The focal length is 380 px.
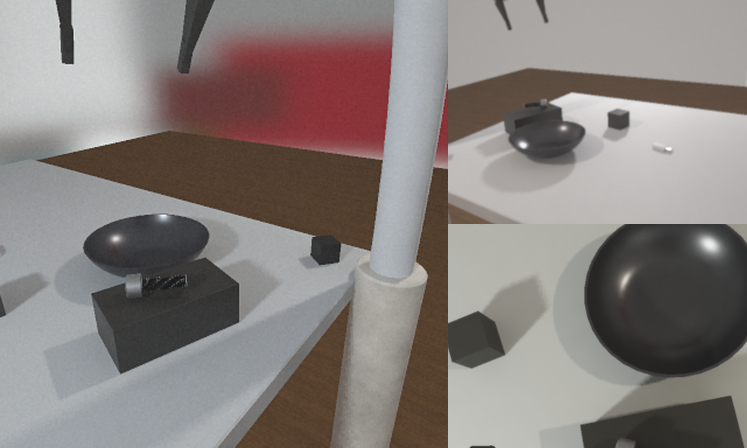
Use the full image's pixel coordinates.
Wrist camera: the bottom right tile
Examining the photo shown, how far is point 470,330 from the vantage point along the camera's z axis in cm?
41.4

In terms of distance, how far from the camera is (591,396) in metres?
0.419

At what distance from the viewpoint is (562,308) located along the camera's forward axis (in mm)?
450

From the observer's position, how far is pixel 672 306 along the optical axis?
16.72 inches

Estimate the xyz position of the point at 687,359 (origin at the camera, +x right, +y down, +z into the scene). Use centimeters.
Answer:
(9.3, 2.4, 39.3)

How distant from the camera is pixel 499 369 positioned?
1.455ft

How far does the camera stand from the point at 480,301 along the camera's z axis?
469mm

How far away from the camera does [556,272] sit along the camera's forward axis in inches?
18.19

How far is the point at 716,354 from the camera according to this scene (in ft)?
1.250

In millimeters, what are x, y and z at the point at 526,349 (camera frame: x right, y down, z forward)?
(-81, 16, 444)

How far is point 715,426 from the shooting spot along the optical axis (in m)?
0.338
